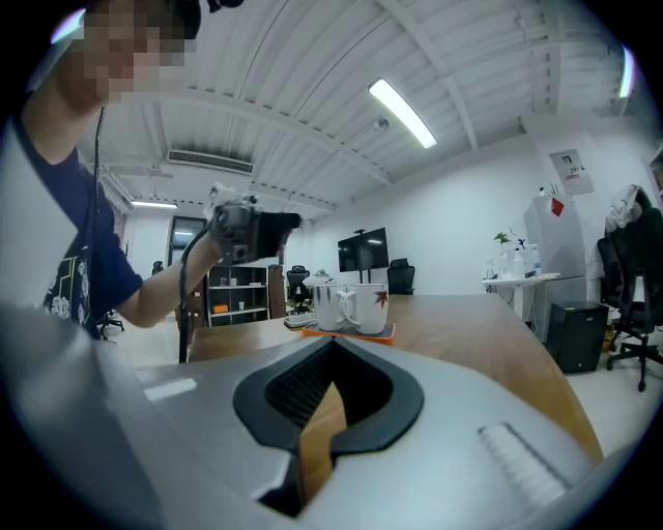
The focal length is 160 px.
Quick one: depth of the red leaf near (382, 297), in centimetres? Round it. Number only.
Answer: 28
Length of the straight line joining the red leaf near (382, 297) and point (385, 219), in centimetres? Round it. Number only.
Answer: 311
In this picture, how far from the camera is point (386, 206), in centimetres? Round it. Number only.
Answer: 307
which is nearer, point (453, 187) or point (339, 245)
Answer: point (453, 187)
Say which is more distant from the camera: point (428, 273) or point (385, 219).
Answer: point (385, 219)
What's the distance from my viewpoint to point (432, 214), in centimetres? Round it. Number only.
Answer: 234
